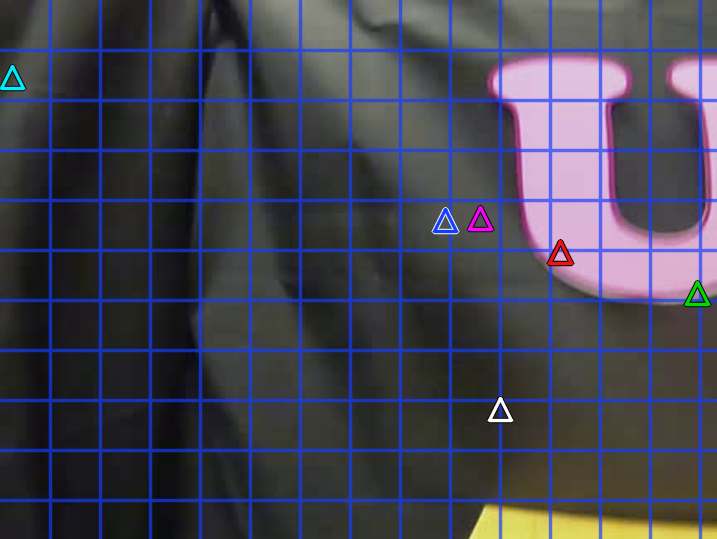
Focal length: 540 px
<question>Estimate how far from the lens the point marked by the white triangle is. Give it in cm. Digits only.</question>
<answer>61.2</answer>
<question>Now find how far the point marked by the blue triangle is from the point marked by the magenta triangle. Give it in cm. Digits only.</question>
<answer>4.1</answer>
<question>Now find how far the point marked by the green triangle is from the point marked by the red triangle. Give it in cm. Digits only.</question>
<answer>16.5</answer>
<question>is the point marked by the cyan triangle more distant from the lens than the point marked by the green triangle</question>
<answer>No.</answer>
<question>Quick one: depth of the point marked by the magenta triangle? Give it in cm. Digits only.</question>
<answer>59.4</answer>
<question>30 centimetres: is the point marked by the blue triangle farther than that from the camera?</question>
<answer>Yes.</answer>
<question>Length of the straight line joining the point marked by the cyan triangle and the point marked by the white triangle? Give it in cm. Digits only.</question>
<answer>69.4</answer>
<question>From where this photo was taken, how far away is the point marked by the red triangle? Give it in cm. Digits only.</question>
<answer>55.9</answer>
